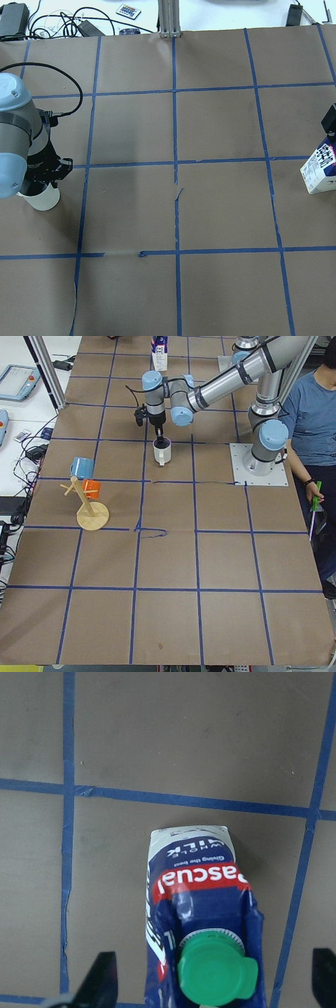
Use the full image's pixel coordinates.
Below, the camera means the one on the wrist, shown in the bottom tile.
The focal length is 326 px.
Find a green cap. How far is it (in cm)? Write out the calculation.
Pixel: (215, 972)
Edge pixels: (178, 968), (257, 968)
Apparent span = 257 − 178 = 79 px
True span ≈ 3.5 cm
Depth = focal length × true span ÷ apparent span = 326 × 3.5 ÷ 79 = 14.4 cm
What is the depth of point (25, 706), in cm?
28.5
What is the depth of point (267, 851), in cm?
32.5
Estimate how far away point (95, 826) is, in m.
0.314
